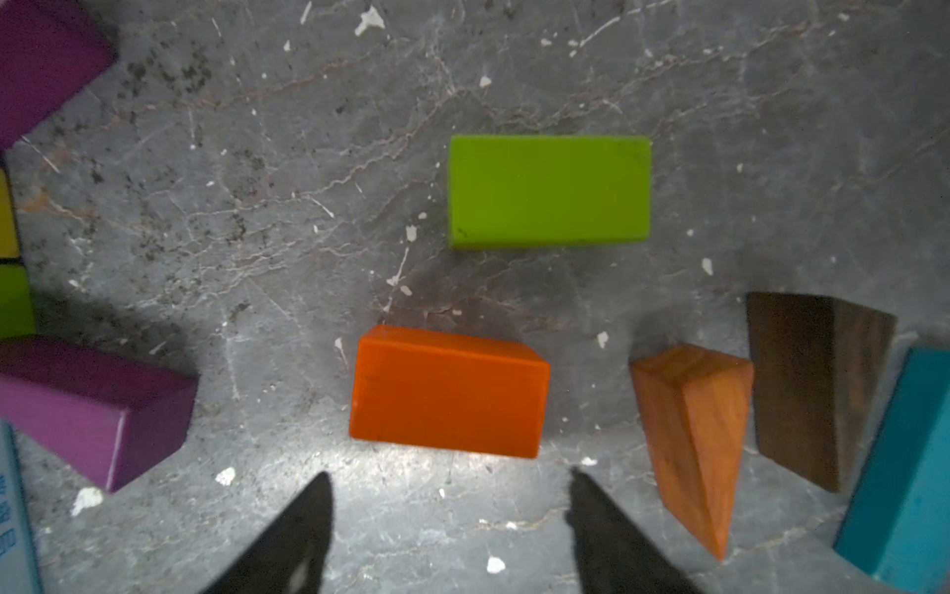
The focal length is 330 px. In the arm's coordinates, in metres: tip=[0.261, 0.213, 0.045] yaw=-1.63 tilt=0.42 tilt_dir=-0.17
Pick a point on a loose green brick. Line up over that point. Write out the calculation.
Loose green brick: pixel (549, 191)
Going straight down, the gripper lands at: (455, 430)
Offset right in the image ≈ 0.026 m
Offset up in the image ≈ 0.081 m
Image right, in the arm's axes = (cos(yaw), sin(yaw)) = (cos(-1.63), sin(-1.63)) = (-0.059, -0.998)
Image up, in the arm's axes = (-sin(yaw), cos(yaw)) = (0.998, -0.059)
Move = offset right × image right + offset up × image up = 0.026 × (-0.059, -0.998) + 0.081 × (0.998, -0.059) = (0.079, -0.031) m
Goal = tip + move = (0.261, 0.213) + (0.079, -0.031) = (0.340, 0.182) m
Distance to move = √(0.079² + (-0.031)²) = 0.085 m
Lined up already (within 0.02 m)? 0.085 ≥ 0.02, so no
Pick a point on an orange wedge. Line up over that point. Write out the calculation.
Orange wedge: pixel (694, 437)
Going straight down, the gripper lands at: (455, 430)
Offset right in the image ≈ 0.077 m
Offset up in the image ≈ 0.008 m (as if seen from straight overhead; perspective puts the point's pixel below the landing spot)
Image right, in the arm's axes = (cos(yaw), sin(yaw)) = (cos(-1.63), sin(-1.63)) = (-0.059, -0.998)
Image up, in the arm's axes = (-sin(yaw), cos(yaw)) = (0.998, -0.059)
Move = offset right × image right + offset up × image up = 0.077 × (-0.059, -0.998) + 0.008 × (0.998, -0.059) = (0.003, -0.077) m
Goal = tip + move = (0.261, 0.213) + (0.003, -0.077) = (0.264, 0.136) m
Distance to move = √(0.003² + (-0.077)²) = 0.077 m
Lined up already (within 0.02 m)? 0.077 ≥ 0.02, so no
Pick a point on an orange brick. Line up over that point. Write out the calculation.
Orange brick: pixel (447, 391)
Going straight down, the gripper lands at: (455, 430)
Offset right in the image ≈ -0.004 m
Offset up in the image ≈ 0.024 m
Image right, in the arm's axes = (cos(yaw), sin(yaw)) = (cos(-1.63), sin(-1.63)) = (-0.059, -0.998)
Image up, in the arm's axes = (-sin(yaw), cos(yaw)) = (0.998, -0.059)
Move = offset right × image right + offset up × image up = -0.004 × (-0.059, -0.998) + 0.024 × (0.998, -0.059) = (0.024, 0.003) m
Goal = tip + move = (0.261, 0.213) + (0.024, 0.003) = (0.285, 0.216) m
Distance to move = √(0.024² + 0.003²) = 0.024 m
Lined up already (within 0.02 m)? 0.024 ≥ 0.02, so no
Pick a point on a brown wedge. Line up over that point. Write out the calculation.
Brown wedge: pixel (812, 385)
Going straight down, the gripper lands at: (455, 430)
Offset right in the image ≈ 0.125 m
Offset up in the image ≈ 0.021 m
Image right, in the arm's axes = (cos(yaw), sin(yaw)) = (cos(-1.63), sin(-1.63)) = (-0.059, -0.998)
Image up, in the arm's axes = (-sin(yaw), cos(yaw)) = (0.998, -0.059)
Move = offset right × image right + offset up × image up = 0.125 × (-0.059, -0.998) + 0.021 × (0.998, -0.059) = (0.014, -0.126) m
Goal = tip + move = (0.261, 0.213) + (0.014, -0.126) = (0.275, 0.087) m
Distance to move = √(0.014² + (-0.126)²) = 0.127 m
Lined up already (within 0.02 m)? 0.127 ≥ 0.02, so no
